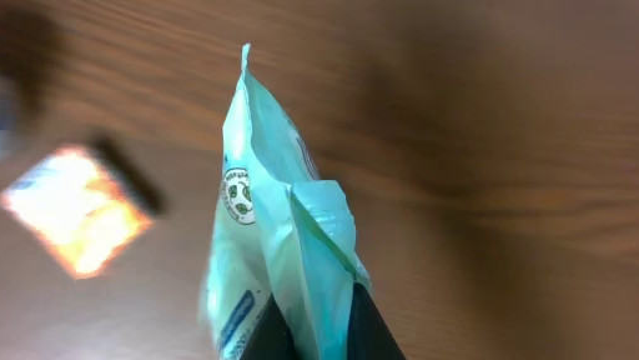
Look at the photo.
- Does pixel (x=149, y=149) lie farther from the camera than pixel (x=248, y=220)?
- yes
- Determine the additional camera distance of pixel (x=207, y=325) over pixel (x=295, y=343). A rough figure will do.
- 21 cm
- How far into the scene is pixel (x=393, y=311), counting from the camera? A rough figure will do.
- 31 cm
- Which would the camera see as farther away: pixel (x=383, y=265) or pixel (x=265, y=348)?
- pixel (x=383, y=265)
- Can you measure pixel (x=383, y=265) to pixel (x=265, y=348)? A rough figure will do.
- 26 cm
